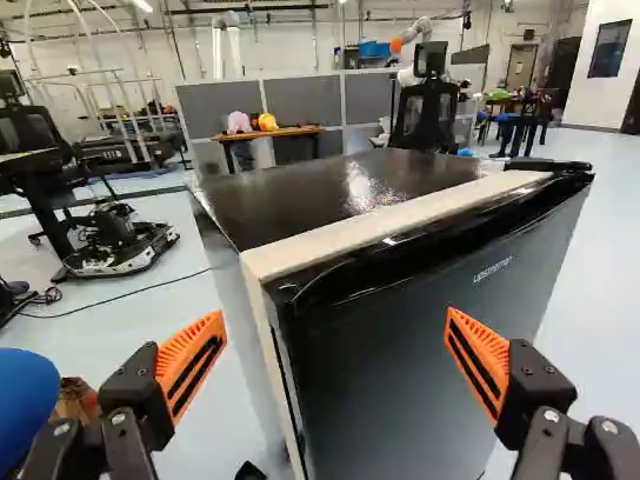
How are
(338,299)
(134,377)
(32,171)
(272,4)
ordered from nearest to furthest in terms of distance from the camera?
(134,377), (338,299), (32,171), (272,4)

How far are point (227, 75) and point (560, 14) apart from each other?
7750 mm

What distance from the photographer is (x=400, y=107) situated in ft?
6.042

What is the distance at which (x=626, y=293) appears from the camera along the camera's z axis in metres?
1.253

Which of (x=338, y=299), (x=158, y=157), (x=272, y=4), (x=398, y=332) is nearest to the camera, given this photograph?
(x=338, y=299)

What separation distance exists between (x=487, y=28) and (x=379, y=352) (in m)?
8.942

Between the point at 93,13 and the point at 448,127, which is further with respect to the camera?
the point at 93,13

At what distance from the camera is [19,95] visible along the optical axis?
5.655 ft

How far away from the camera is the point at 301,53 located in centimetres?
650.5

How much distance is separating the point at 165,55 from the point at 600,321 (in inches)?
287.52

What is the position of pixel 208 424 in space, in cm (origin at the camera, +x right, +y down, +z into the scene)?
(-36.0, 60.0, 89.3)

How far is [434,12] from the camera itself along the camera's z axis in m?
6.464

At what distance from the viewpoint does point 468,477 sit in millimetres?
588

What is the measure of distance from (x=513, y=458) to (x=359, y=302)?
90.6cm

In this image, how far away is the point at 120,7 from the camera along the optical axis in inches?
203.24

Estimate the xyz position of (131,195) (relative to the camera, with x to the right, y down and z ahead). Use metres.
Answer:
(-2.457, -0.568, 3.803)

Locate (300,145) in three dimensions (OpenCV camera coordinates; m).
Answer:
(-0.203, -1.026, 3.132)

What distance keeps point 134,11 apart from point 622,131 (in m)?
9.349

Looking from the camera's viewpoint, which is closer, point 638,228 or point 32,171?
point 32,171

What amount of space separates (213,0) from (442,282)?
7.345m

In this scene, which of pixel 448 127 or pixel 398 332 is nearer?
pixel 398 332

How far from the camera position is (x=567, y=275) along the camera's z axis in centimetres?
142.4

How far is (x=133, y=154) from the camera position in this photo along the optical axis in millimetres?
4638
